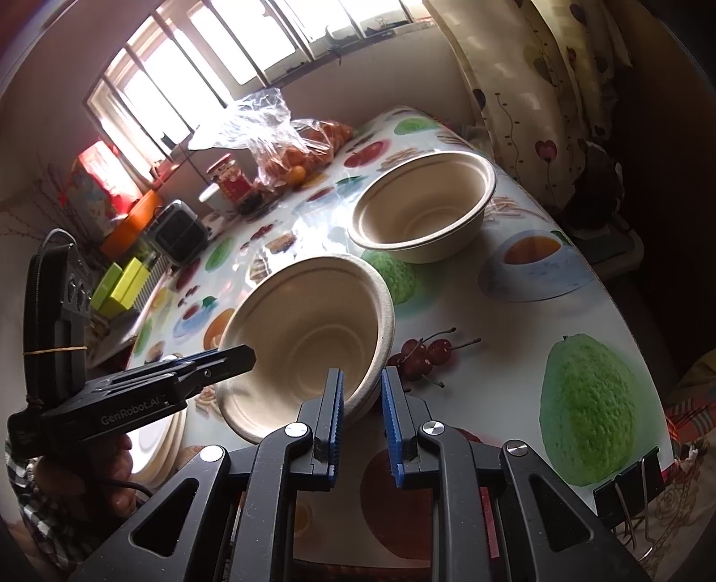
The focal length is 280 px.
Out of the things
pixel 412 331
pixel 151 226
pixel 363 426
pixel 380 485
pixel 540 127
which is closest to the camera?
pixel 380 485

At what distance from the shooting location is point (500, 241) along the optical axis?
20.0cm

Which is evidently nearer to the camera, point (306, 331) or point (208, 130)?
point (306, 331)

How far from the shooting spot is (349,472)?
0.511ft

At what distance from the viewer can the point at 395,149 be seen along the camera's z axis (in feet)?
1.28

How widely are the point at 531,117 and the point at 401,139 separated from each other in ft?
0.78

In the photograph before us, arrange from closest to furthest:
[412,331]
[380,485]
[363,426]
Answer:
[380,485] → [363,426] → [412,331]

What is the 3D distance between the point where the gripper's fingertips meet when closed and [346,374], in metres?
0.06

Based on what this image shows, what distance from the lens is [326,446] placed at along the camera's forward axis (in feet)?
0.25

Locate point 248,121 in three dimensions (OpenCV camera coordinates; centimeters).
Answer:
(-23.9, -40.2, 47.4)

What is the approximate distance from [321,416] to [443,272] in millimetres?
162

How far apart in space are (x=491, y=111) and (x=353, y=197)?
1.024 feet

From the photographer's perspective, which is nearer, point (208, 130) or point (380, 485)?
point (380, 485)

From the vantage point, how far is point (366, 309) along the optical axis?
18.0 centimetres

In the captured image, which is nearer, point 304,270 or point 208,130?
point 304,270

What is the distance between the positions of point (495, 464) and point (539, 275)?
15.2cm

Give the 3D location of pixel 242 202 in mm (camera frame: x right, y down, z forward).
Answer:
(-245, -217, 523)

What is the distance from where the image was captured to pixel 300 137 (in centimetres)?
48.1

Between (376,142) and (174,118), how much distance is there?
68.2cm

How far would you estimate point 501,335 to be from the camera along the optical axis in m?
0.16

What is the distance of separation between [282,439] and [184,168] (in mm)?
957

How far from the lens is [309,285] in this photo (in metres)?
0.20

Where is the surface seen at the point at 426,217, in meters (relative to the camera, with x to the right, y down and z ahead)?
(0.067, -0.085, 0.254)

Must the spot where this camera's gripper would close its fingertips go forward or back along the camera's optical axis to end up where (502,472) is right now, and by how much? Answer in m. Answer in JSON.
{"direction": "back", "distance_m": 0.069}

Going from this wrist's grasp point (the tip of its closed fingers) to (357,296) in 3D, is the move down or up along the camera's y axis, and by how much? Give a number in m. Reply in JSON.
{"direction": "up", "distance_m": 0.042}

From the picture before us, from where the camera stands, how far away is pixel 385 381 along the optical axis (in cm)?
10.9

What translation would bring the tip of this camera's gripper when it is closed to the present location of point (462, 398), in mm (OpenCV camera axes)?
(63, 20, 23)
